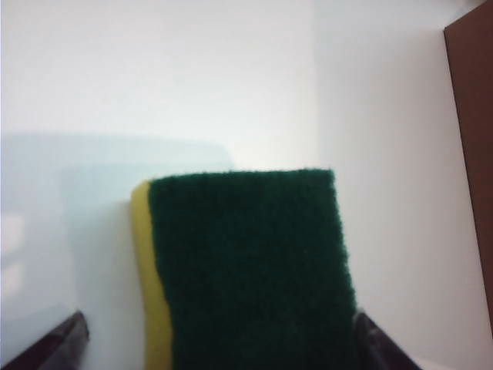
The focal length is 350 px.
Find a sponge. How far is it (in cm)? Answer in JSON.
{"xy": [245, 277], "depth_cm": 10.2}
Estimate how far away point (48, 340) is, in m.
0.08
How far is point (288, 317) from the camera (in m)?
0.11
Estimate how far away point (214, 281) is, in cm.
9.7
